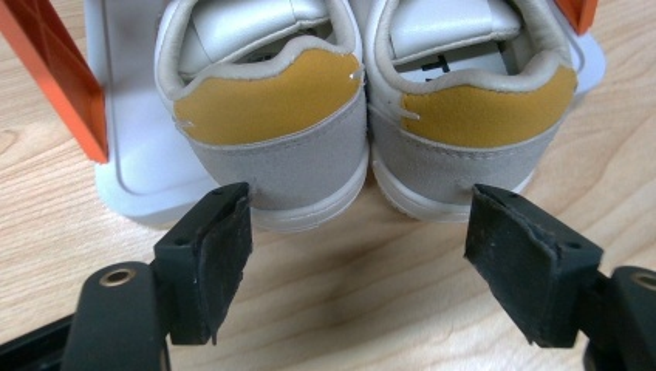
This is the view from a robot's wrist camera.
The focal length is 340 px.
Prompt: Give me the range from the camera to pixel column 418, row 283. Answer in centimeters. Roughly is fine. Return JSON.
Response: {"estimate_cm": 14}

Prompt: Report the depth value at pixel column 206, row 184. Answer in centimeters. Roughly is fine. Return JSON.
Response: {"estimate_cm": 15}

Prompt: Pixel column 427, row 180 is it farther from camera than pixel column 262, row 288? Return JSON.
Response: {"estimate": false}

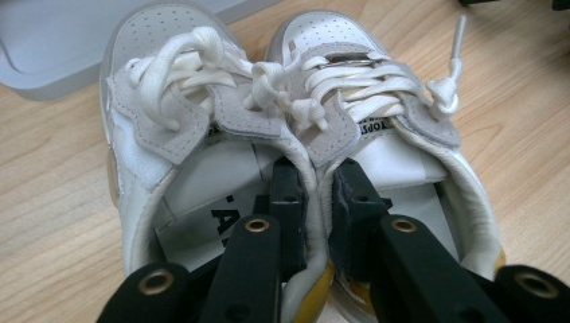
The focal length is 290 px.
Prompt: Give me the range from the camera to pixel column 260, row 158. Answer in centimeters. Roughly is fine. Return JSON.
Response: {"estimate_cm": 10}

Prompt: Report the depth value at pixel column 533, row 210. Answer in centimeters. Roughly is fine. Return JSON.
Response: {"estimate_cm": 17}

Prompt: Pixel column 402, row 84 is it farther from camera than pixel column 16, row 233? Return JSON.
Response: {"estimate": false}

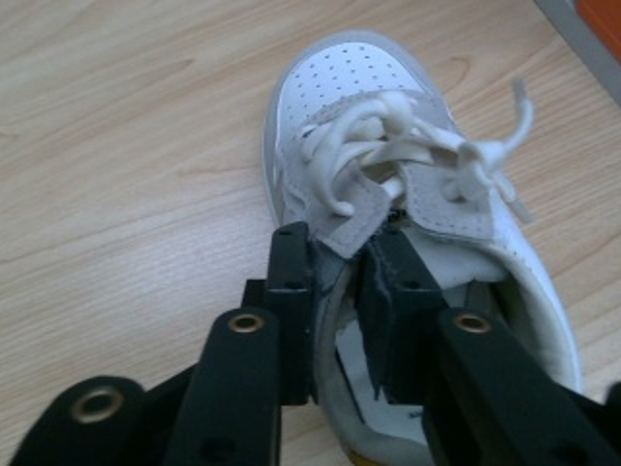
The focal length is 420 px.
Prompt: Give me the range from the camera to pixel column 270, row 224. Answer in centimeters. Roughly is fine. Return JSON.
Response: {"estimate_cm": 17}

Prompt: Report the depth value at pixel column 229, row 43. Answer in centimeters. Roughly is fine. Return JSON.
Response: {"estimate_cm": 21}

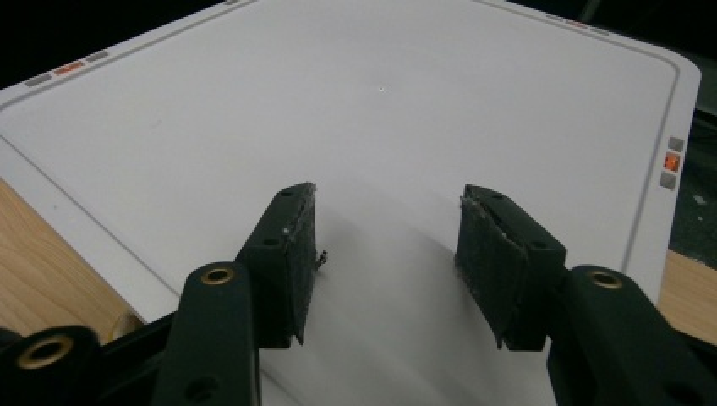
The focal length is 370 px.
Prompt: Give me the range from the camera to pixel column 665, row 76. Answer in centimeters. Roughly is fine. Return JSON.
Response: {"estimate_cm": 19}

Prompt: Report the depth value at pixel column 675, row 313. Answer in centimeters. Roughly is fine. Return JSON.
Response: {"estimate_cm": 28}

